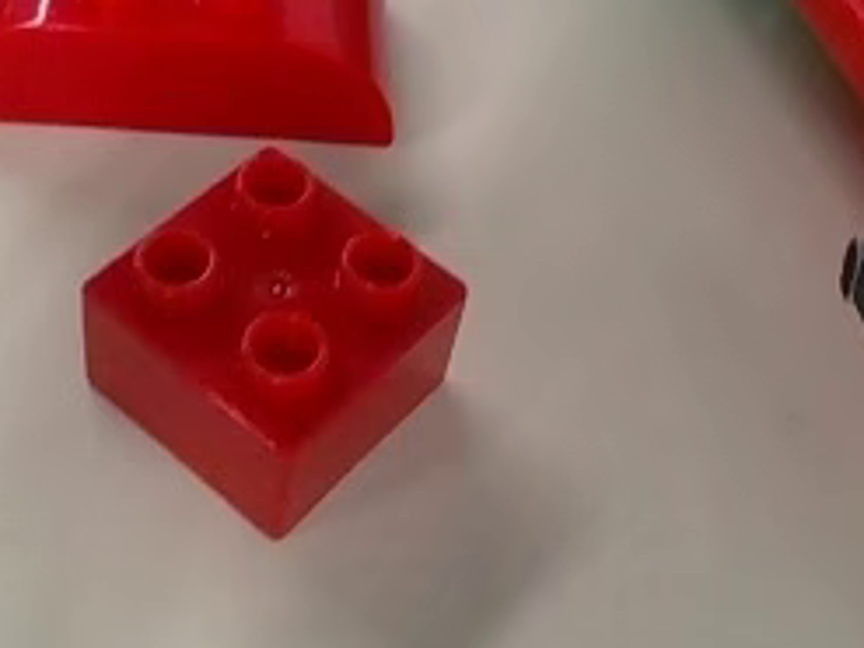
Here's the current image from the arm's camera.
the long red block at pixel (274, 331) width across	35 millimetres
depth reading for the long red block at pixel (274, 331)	149 millimetres
